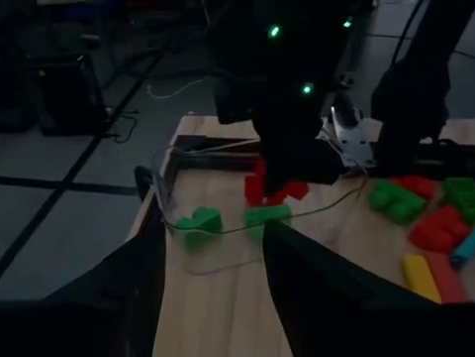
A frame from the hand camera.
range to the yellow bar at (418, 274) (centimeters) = 37.6
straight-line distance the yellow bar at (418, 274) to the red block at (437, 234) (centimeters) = 6.5
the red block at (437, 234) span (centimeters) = 6.5
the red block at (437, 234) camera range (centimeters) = 40.0
